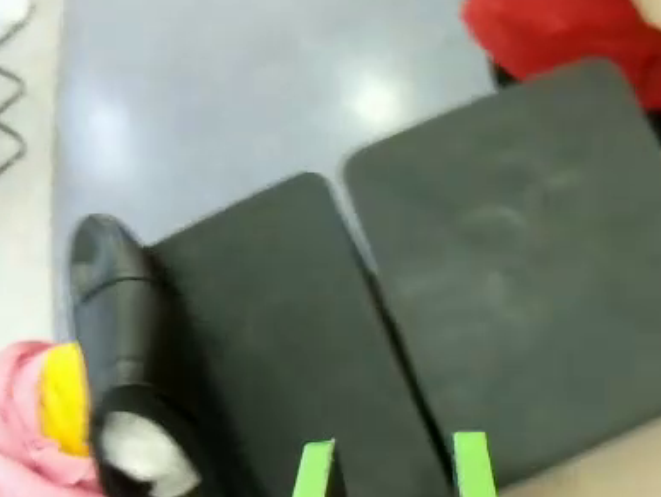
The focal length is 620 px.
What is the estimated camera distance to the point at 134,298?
400mm

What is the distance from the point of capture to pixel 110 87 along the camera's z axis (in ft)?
7.633

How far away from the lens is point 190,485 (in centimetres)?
37.2

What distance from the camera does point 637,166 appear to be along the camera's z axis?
0.381 metres

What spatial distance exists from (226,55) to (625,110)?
1.951 m

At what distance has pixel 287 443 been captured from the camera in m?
0.399

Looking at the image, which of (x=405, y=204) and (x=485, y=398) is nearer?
(x=485, y=398)

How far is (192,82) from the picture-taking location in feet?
7.056

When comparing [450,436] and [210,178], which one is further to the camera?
[210,178]

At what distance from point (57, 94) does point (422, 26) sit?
5.150 feet

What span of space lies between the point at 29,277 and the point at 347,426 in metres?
1.949

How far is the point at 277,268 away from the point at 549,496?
251 mm

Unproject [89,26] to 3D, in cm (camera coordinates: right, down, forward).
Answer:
(-112.6, -103.8, 261.8)

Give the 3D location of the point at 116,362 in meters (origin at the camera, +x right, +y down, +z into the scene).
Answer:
(-0.131, 0.067, 0.359)

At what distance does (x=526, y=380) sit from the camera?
37.0cm

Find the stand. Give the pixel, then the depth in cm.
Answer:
(526,280), 38.4 cm

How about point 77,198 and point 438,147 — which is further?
point 77,198

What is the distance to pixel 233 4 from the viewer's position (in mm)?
2289
